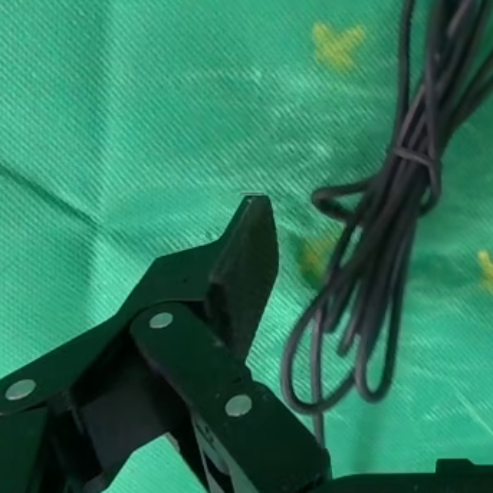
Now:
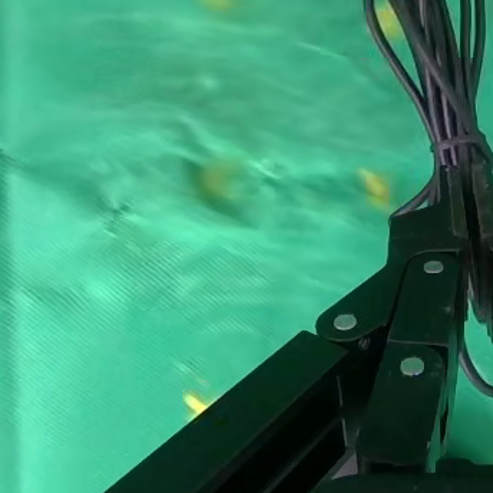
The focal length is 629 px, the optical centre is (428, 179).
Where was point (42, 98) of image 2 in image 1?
[140, 161]
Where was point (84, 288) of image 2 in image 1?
hidden
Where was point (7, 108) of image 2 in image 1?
[102, 171]
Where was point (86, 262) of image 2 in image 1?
hidden
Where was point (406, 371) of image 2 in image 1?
on the gripper
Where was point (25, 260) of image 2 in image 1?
hidden
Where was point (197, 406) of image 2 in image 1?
out of view
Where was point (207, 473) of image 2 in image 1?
on the gripper
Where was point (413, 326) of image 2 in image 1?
on the gripper
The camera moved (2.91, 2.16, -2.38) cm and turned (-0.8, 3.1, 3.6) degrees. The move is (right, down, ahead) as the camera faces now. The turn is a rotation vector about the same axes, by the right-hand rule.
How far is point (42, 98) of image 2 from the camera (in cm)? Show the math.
Same point in image 1: (140, 161)
Lens distortion: small
Without the rotation = (140, 161) rotated by (0.8, -3.1, -3.6) degrees = (97, 171)
Parallax in y = 171 − 98 = 73 px
Pixels from centre = 171 − 179 = -8 px
Depth = (focal length × move down − pixels from centre × move ahead) / parallax = (629 × 2.16 − (-8) × (-2.38)) / 73 = (1358.64 − 19.04) / 73 = 1339.6 / 73 = 18.4 cm
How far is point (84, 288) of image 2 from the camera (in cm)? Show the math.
Same point in image 1: hidden, so can't triangulate
Depth ≈ 19.8 cm
